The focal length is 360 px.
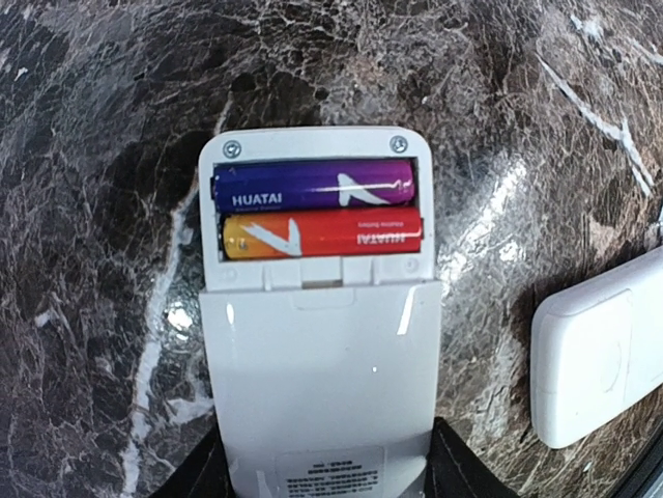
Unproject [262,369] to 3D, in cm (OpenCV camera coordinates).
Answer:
(-1.3, 2.6, 7.5)

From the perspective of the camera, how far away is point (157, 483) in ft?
0.314

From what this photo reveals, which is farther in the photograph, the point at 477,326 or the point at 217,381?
the point at 477,326

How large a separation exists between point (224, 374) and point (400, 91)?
0.273 ft

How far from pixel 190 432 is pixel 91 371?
36 millimetres

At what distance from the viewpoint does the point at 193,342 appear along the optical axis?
0.091 metres

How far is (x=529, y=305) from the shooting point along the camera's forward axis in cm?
9.7

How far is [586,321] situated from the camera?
0.080 metres

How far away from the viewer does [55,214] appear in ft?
0.276

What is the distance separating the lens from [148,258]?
8.8 centimetres

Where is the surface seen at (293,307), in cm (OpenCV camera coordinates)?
(-0.6, 1.2, 7.4)

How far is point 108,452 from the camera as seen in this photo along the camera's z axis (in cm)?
9.3

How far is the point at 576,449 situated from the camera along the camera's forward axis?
10.7 centimetres

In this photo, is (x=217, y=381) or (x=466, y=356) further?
(x=466, y=356)

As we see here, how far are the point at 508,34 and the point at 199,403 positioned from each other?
0.146 m

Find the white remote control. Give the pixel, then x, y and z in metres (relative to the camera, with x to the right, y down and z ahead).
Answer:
(321, 374), at (0.000, 0.027, 0.076)

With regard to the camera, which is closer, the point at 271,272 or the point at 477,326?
the point at 271,272

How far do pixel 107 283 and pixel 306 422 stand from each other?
0.215 ft
